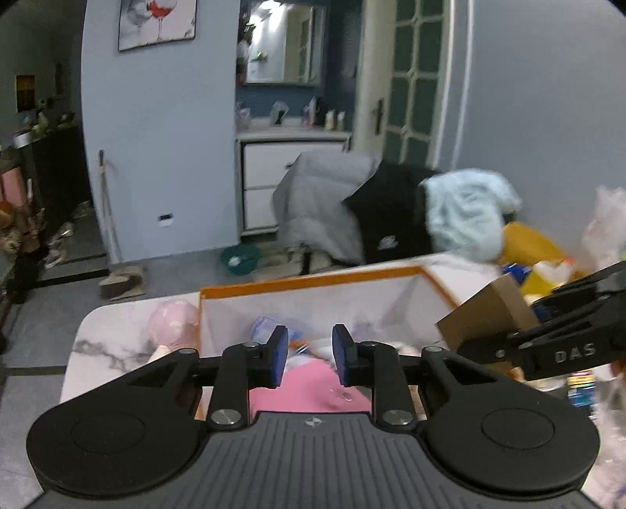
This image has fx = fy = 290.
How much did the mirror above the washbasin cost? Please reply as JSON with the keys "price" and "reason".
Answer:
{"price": null, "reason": "The photo can't show what the mirror cost."}
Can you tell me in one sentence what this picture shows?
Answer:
A black gripper reaches towards an open white box with orange edges on a cluttered marble-patterned table, while another gripper holds a brown cardboard box on the right, in a room with grey-blue walls and a washbasin at the back.
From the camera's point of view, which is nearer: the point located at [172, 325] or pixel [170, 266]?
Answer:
point located at [172, 325]
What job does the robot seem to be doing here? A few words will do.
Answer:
Apparently sorting or packing items at a box
